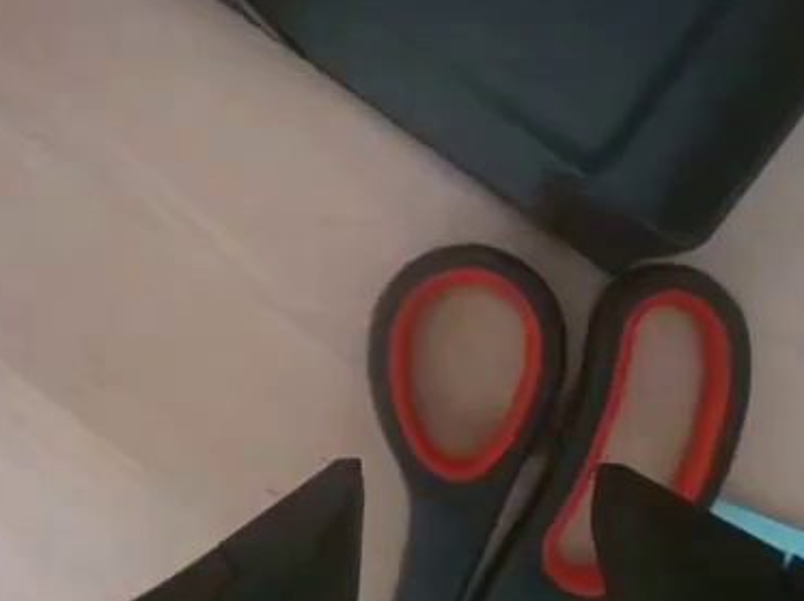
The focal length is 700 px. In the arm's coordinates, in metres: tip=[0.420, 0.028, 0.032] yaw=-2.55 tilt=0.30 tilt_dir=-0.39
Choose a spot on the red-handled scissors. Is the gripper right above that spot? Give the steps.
Red-handled scissors: at (546, 421)
Where the gripper would land: (492, 452)
Offset right in the picture: about 0.010 m
Offset up in the picture: about 0.006 m
Picture right, in the arm's axes = (cos(yaw), sin(yaw)) = (cos(-2.55), sin(-2.55)) = (-0.830, -0.558)
Picture up, in the arm's axes = (-sin(yaw), cos(yaw)) = (0.558, -0.830)
Move = offset right * picture right + offset up * picture up = 0.010 * (-0.830, -0.558) + 0.006 * (0.558, -0.830) = (-0.005, -0.011) m
Goal = tip + move = (0.420, 0.028) + (-0.005, -0.011) = (0.415, 0.017) m
Length of the move = sqrt((-0.005)^2 + (-0.011)^2) = 0.012 m
Lined up (within 0.02 m)? 0.012 < 0.02, so yes
